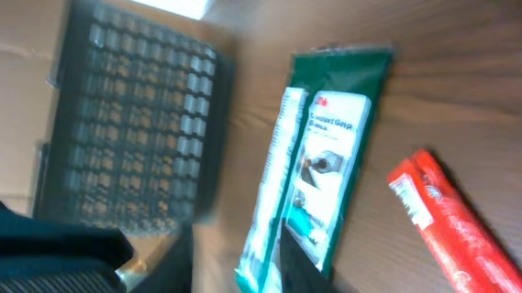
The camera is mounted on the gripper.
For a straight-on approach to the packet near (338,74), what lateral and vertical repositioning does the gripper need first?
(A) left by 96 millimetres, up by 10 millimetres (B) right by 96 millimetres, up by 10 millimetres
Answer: B
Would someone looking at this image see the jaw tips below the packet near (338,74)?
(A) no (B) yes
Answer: B
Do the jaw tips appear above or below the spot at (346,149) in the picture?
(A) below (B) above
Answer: A
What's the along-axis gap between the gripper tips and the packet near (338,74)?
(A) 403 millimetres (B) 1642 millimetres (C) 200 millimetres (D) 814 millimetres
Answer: C
